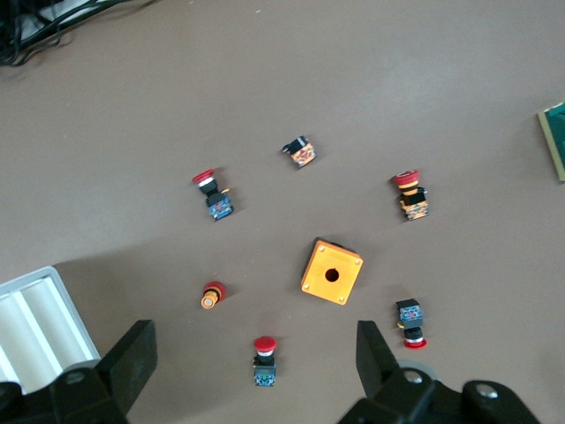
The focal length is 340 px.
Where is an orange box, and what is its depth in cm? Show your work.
Location: (334, 265)
Edge pixels: (322, 297), (340, 246)
Size in the image = √((340 - 322)² + (297 - 246)²) = 54 px
Actual size ≈ 8.2 cm
Depth = focal length · actual size / size in the image = 340 · 8.2 / 54 = 51.6 cm
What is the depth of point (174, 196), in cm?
56.7
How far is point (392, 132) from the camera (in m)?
0.548
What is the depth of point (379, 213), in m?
0.567
